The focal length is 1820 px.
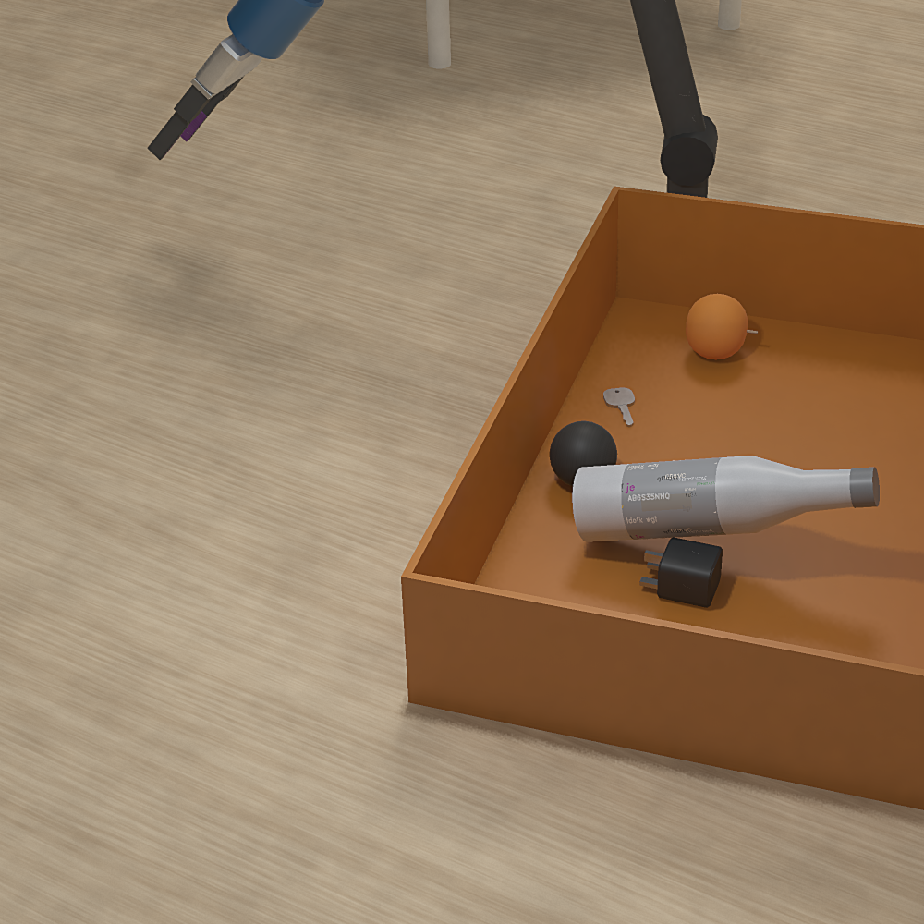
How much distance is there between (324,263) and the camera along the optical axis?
186.0 centimetres

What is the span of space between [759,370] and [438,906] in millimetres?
680

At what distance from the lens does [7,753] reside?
4.285ft

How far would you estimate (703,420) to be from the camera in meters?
1.611

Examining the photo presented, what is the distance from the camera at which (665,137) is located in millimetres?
1751

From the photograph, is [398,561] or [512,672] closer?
[512,672]

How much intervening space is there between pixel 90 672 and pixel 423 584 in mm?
286

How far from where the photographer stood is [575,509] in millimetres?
1430

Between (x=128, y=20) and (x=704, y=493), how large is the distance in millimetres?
1322

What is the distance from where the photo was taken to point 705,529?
1404mm

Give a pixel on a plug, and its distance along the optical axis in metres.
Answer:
(686,571), 1.392 metres

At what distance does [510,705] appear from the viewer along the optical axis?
1305mm

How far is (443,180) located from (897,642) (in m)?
0.846

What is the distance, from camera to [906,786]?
4.038ft

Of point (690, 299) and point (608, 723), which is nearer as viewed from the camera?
point (608, 723)

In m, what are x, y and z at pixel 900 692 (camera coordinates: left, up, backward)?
(-0.285, -0.150, -1.185)

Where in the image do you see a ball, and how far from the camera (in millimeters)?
[581, 449], 1500 millimeters

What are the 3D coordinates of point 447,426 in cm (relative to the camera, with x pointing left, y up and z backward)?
(1.3, 3.2, -162.1)

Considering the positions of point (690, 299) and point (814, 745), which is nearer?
point (814, 745)
